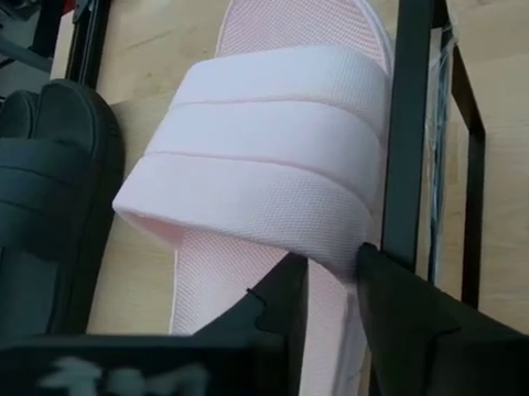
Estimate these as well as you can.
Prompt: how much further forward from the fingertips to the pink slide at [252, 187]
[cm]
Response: Approx. 1.0 cm.

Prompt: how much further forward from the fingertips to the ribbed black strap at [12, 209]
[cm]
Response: Approx. 9.5 cm.

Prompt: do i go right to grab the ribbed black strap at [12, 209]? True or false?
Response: False.

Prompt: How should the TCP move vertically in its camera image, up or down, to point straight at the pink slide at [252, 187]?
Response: Up.

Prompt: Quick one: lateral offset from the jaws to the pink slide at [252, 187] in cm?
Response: Left by 2.4 cm.

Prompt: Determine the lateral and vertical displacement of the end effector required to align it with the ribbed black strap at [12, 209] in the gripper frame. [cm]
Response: Left by 17.8 cm, down by 2.2 cm.

